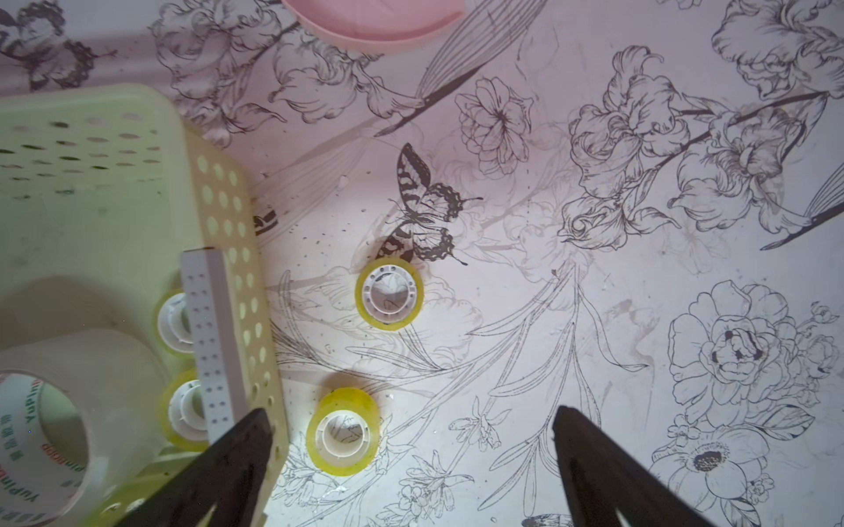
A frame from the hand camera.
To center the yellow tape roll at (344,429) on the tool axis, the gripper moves 0.051 m to the left and 0.109 m down.
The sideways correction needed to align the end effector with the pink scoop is 0.031 m to the left.
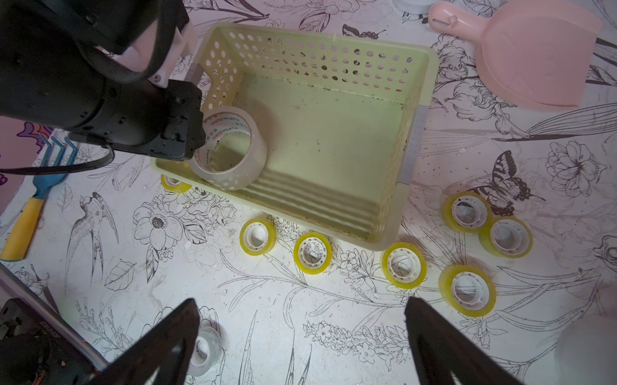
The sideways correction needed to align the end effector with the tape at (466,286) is 0.186 m to the right.
